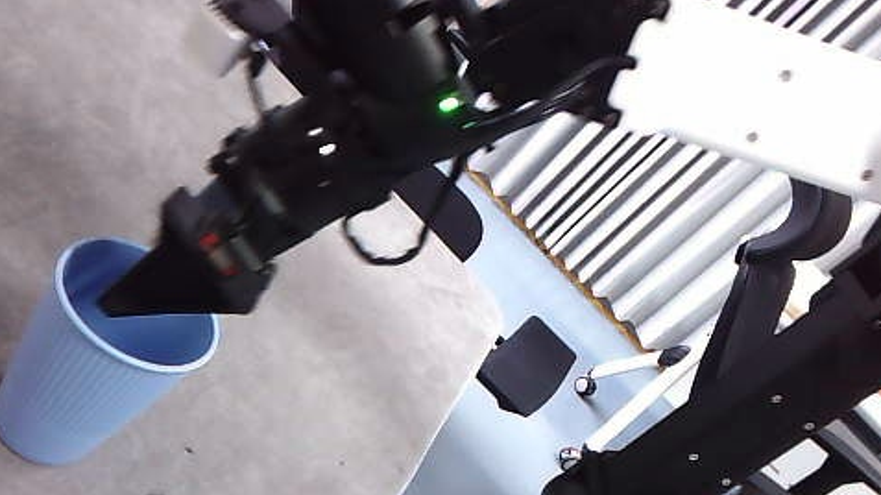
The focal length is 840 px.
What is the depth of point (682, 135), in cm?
37.9
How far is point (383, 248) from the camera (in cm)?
86.0
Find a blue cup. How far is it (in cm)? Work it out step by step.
Pixel: (85, 372)
Edge pixels: (35, 306), (142, 411)
Size in the image = sqrt((142 - 35)**2 + (411 - 306)**2) = 150 px
Actual size ~ 7.0 cm
Distance = focal length * actual size / size in the image = 840 * 7.0 / 150 = 39.2 cm
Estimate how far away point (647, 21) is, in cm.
35.3
